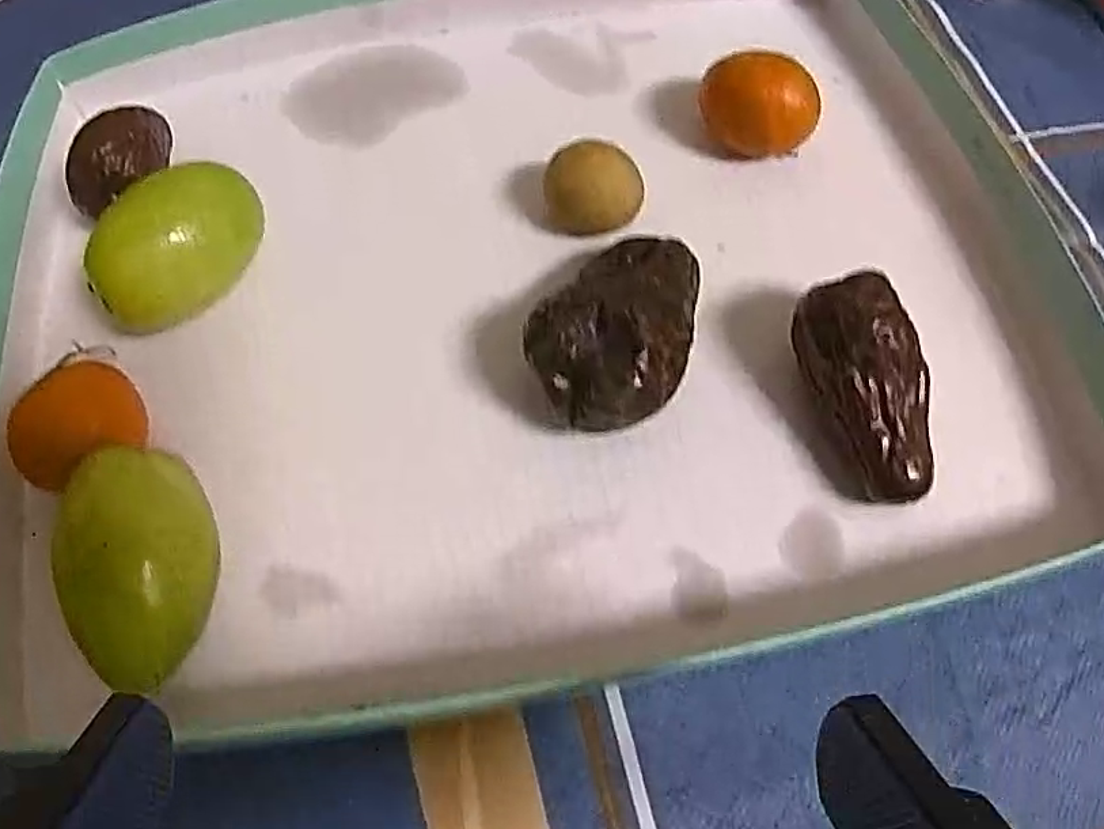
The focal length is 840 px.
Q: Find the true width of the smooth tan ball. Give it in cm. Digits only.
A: 2.6
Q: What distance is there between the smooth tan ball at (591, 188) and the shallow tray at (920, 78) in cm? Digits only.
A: 12.6
